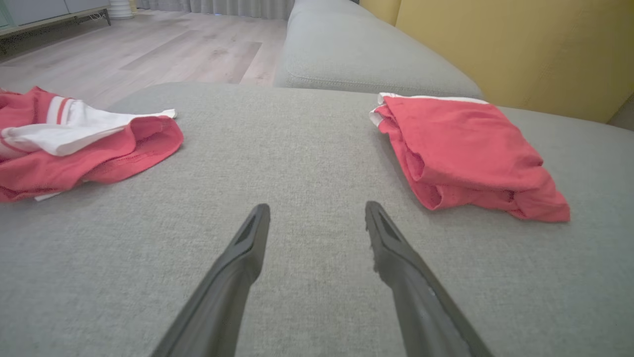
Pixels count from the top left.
Prompt: Is the folded garment at (465,149) nearer the camera than point (118,36), or is it the reverse?
Response: The folded garment at (465,149)

Prompt: From the camera, how far is the crumpled jersey at (84,144), in metres?
Response: About 0.196 m

Prompt: Point (414,70) is how far from the camera, in metres?
Response: About 0.610 m

Prompt: How much deeper does point (254,51) sit in the image than point (433,20), in metres?
Response: About 0.882 m

Prompt: What's the range from the camera to point (381,72), in metres?
Response: About 0.587 m

Prompt: Point (268,63) vs point (359,293), which is nearer the lens?
Response: Point (359,293)

Prompt: Give an estimate of the distance between the folded garment at (465,149) and point (359,293). Answer in metres.
Response: About 0.160 m

